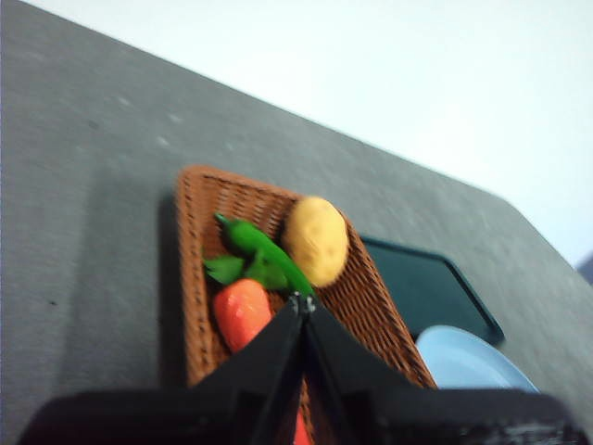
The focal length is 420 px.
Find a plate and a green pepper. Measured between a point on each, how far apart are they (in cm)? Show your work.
Plate: at (460, 361), depth: about 47.2 cm
Green pepper: at (242, 234), depth: about 38.7 cm
Difference across the image: about 27.2 cm
Depth difference = 47.2 - 38.7 = 8.5 cm
Distance = sqrt(difference across the image^2 + depth difference^2) = sqrt(27.2^2 + 8.5^2) = 28.5 cm
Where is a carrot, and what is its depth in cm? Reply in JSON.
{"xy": [242, 306], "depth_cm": 30.9}
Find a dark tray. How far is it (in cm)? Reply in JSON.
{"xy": [431, 292], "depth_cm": 56.2}
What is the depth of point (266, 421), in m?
0.07
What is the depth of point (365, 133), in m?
0.88
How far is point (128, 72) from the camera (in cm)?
58.7
